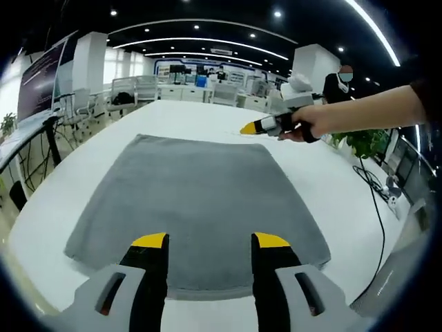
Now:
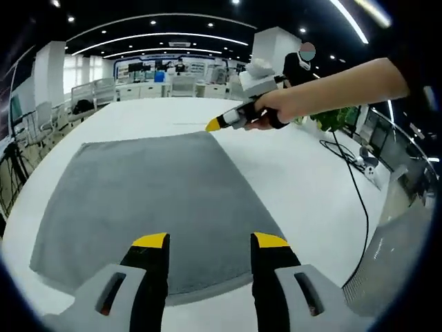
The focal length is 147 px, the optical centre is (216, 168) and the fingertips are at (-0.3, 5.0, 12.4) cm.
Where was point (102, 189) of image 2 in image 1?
[155, 182]
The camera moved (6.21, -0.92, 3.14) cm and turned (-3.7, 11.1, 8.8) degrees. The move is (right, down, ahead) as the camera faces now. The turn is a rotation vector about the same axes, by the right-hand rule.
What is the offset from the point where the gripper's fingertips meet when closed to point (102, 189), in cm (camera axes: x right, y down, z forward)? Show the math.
In image 1: (155, 182)
Lens distortion: too large to triangulate
Estimated depth ≈ 19.4 cm
Right of the camera ≈ -19.6 cm
Down from the camera ≈ 3.7 cm
From the fingertips = (right, down, depth) - fingertips = (-19.6, 3.7, 19.4) - (-0.3, 5.0, 12.4) = (-19.3, -1.3, 7.0) cm
Would closing now pinch that exact spot? no
